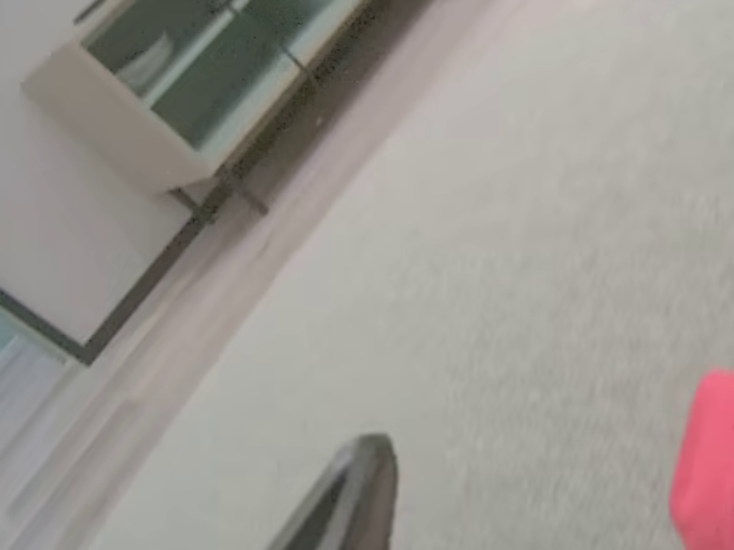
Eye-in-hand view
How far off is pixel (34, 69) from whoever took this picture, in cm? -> 224
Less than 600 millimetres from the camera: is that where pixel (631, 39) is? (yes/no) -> Yes
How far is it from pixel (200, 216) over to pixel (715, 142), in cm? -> 224
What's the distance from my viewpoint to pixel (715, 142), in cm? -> 28
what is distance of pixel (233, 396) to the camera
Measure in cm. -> 47
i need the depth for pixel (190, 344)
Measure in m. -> 1.94
